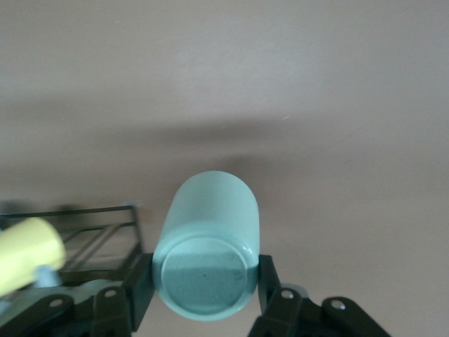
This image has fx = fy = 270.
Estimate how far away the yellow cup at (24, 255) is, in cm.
32.1
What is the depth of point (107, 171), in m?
0.401
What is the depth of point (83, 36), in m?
0.354
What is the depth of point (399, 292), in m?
0.445
